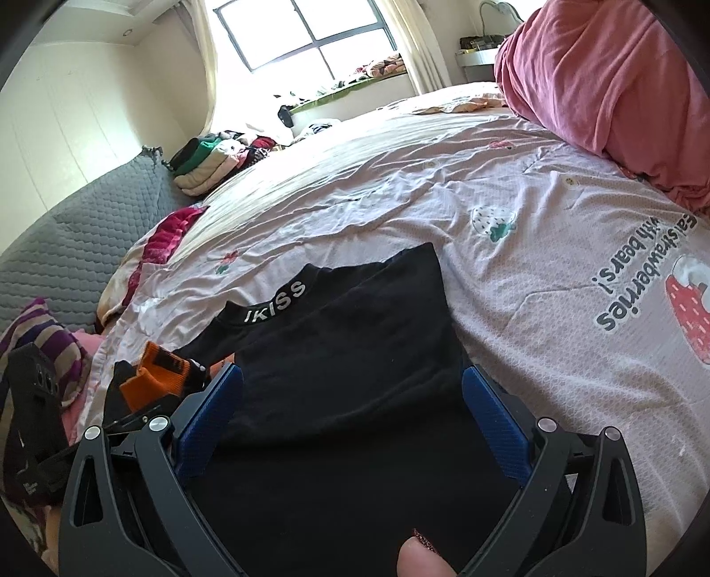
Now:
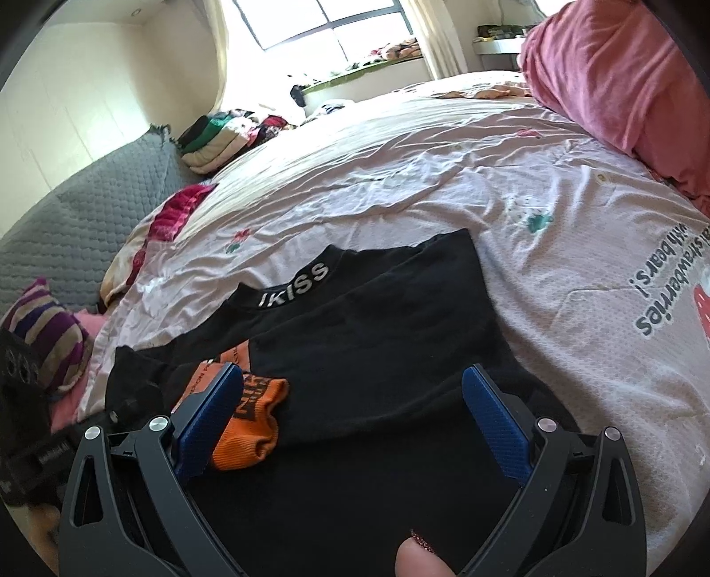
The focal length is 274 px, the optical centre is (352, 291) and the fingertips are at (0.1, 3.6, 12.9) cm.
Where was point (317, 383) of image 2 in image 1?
[297, 388]
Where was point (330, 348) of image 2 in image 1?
[307, 356]
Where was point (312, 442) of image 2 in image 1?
[295, 440]
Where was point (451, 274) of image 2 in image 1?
[414, 285]
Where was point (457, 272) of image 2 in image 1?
[420, 283]
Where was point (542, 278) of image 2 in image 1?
[501, 284]
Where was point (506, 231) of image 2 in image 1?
[469, 242]
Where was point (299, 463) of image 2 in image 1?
[285, 459]
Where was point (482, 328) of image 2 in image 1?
[438, 333]
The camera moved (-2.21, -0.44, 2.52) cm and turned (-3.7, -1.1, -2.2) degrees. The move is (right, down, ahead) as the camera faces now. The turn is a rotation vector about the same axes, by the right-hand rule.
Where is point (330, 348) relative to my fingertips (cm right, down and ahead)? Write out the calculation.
Same point in image 1: (307, 356)
Lens distortion: too large to triangulate
Depth ≈ 22.9 cm
Right of the camera = (x − centre x) × depth / focal length = (330 − 352) × 22.9 / 274 = -1.8 cm
Down from the camera = (y − centre y) × depth / focal length = (348 − 291) × 22.9 / 274 = 4.8 cm
Offset = (right, down, depth) − fingertips = (-1.8, 4.8, 22.9) − (0.1, 3.6, 12.9) = (-1.9, 1.2, 10.0) cm
Between the fingers? no
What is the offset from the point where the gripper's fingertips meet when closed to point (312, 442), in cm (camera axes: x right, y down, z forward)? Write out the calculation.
Same point in image 1: (295, 440)
Lens distortion: large, but it has little effect on this depth
Without the rotation = (295, 440) rotated by (3.7, 1.1, 2.2) degrees = (297, 415)
Disparity in y = 415 − 442 = -27 px
Pixels from centre = 415 − 291 = 124 px
Depth = (focal length × move down − pixels from centre × move ahead) / disparity = (274 × (-0.44) − 124 × 2.52) / (-27) = (-120.56 − 312.48) / (-27) = -433.04 / (-27) = 16.0 cm
Right of the camera ≈ -2.6 cm
Down from the camera ≈ 10.0 cm
Offset = (right, down, depth) − fingertips = (-2.6, 10.0, 16.0) − (0.1, 3.6, 12.9) = (-2.7, 6.4, 3.1) cm
Between the fingers? no
